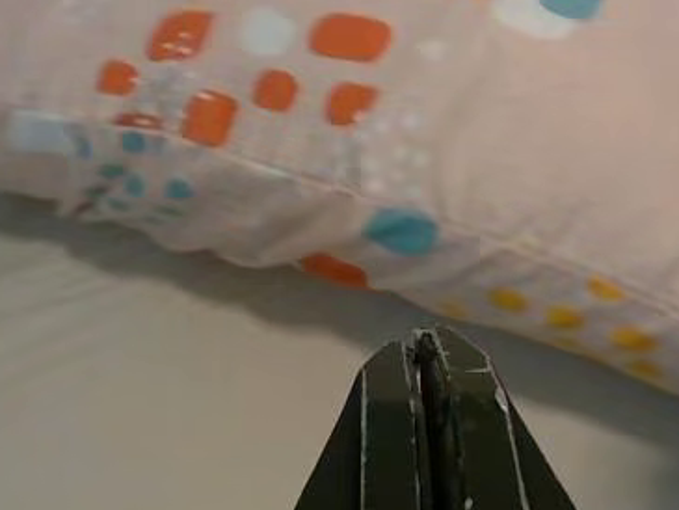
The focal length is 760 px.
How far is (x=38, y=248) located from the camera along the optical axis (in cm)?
51.3

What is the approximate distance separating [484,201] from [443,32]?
0.253ft

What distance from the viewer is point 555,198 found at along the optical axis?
0.956 feet

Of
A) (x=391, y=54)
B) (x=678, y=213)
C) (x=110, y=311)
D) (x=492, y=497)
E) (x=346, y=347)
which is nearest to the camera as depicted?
(x=492, y=497)

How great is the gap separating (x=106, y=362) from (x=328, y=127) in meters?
0.215

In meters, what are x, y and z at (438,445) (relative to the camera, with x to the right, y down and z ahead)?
(0.011, 0.021, 0.082)

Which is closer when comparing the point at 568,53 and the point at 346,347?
the point at 568,53

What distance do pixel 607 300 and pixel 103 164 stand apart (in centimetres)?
25.1

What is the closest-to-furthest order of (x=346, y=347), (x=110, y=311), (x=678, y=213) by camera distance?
1. (x=678, y=213)
2. (x=346, y=347)
3. (x=110, y=311)

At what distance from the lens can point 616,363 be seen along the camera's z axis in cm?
30.9

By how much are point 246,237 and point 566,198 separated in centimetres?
15.0

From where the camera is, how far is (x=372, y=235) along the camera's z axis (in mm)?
317

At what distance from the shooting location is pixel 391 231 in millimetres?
312

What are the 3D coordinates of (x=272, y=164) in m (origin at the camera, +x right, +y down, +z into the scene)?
(-0.029, -0.039, 0.334)

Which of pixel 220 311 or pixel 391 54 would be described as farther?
pixel 220 311

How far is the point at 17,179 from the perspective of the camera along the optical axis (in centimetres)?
44.3

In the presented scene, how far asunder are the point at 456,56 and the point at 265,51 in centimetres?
8.8

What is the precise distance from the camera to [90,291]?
480 millimetres

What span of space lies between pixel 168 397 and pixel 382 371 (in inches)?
13.97

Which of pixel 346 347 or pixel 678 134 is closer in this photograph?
pixel 678 134

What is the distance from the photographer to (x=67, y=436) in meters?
0.433

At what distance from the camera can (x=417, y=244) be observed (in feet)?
1.015

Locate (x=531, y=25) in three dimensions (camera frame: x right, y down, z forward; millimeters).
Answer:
(79, -94, 315)
